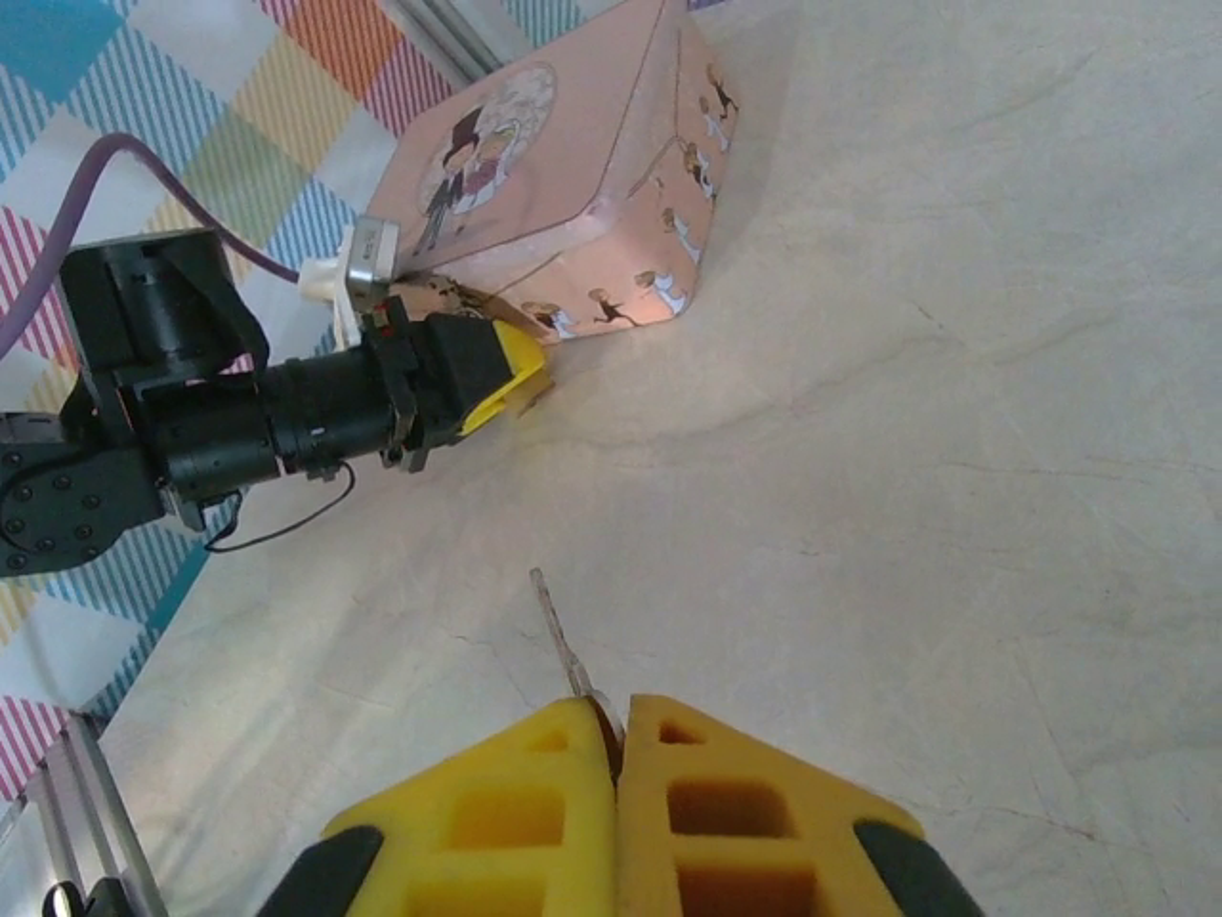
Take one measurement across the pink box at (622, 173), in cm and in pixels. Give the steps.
Physical span ≈ 21.6 cm
Edges: (430, 281), (742, 107)
Span in pixels = √((742 - 430)² + (281 - 107)²) = 357 px
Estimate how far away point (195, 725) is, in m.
0.524
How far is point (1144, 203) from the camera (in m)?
0.282
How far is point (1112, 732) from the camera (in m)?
0.216
